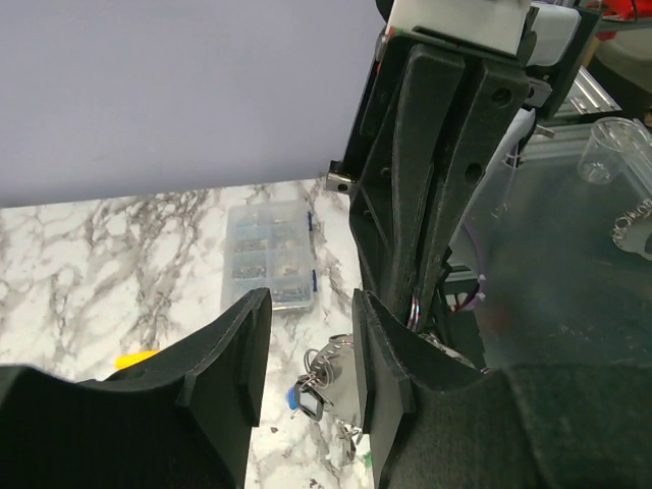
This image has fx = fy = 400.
the spot at column 492, row 277 camera range:
62.7 centimetres.
the spot at column 449, row 369 or the spot at column 321, row 129 farther away:
The spot at column 321, row 129.
the spot at column 515, row 341 depth:
56.2 centimetres.
